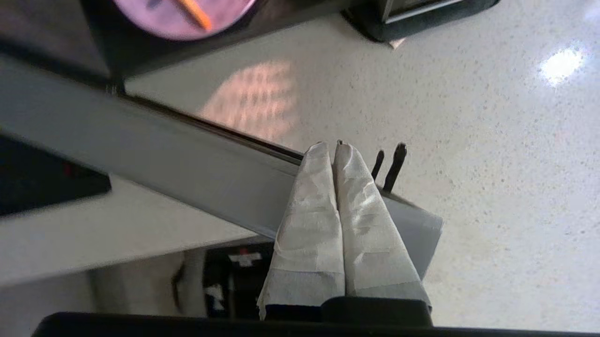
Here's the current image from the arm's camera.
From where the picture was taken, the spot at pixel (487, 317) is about 38.1 centimeters away.
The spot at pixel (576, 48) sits 34.6 centimeters from the camera.
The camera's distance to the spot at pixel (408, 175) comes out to 37.7 centimeters.
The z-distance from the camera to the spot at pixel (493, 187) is 36.8 centimeters.
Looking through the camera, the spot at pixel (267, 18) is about 35.9 centimeters away.
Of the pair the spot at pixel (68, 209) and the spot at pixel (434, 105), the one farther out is the spot at pixel (68, 209).
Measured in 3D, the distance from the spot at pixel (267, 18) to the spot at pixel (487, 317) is 46.1 centimeters.
